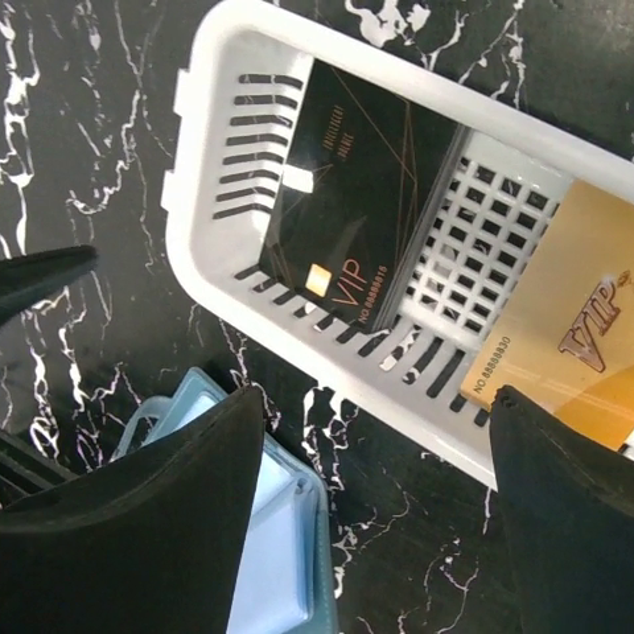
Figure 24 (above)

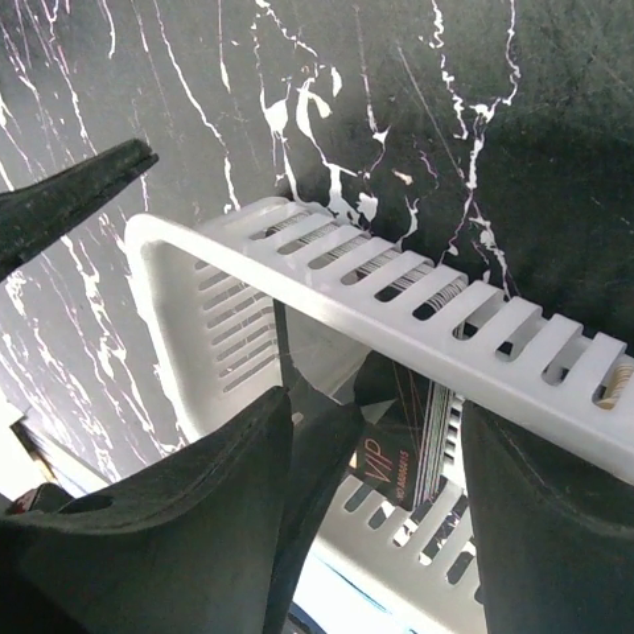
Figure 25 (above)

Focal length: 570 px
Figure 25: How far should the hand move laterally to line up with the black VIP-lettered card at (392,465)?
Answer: right 0.5cm
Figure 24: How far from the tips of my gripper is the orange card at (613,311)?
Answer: 7.7cm
